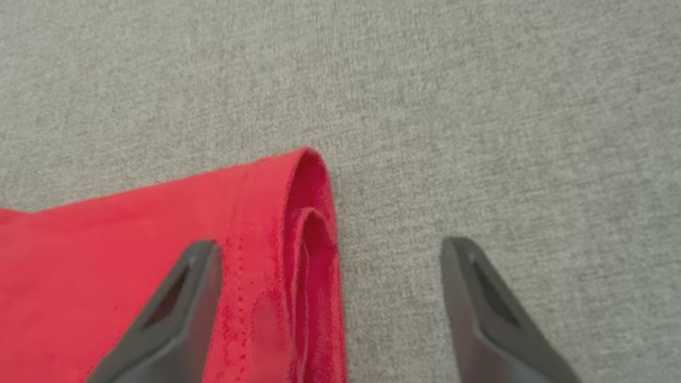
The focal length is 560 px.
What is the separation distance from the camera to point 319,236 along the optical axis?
135 mm

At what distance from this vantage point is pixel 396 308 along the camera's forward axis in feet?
0.429

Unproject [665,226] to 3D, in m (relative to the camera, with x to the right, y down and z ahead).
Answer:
(0.071, 0.008, 0.124)

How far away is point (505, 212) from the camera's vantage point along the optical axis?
0.135 m

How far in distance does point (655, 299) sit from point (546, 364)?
57mm

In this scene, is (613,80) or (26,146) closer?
(613,80)

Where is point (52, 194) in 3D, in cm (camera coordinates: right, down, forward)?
(-9.6, 0.1, 17.9)

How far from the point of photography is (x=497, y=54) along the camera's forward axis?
156mm

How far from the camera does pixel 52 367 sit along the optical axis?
0.136 m

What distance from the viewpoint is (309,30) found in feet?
0.594

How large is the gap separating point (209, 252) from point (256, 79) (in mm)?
93

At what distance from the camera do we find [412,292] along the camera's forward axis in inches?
5.18

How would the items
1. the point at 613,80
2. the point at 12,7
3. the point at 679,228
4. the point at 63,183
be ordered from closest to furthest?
the point at 679,228 < the point at 613,80 < the point at 63,183 < the point at 12,7

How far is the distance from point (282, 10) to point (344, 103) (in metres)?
0.050

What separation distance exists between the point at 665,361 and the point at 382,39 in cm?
11.2

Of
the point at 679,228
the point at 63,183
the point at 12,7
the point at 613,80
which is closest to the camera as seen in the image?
the point at 679,228

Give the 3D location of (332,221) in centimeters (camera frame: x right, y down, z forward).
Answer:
(-0.2, 0.8, 13.9)

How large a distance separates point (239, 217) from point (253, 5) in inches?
3.91

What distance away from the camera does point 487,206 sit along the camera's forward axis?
137mm

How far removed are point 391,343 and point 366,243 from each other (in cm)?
2.6

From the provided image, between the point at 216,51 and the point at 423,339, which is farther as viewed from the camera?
the point at 216,51

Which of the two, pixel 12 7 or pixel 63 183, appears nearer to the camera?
pixel 63 183

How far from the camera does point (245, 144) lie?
0.166 meters
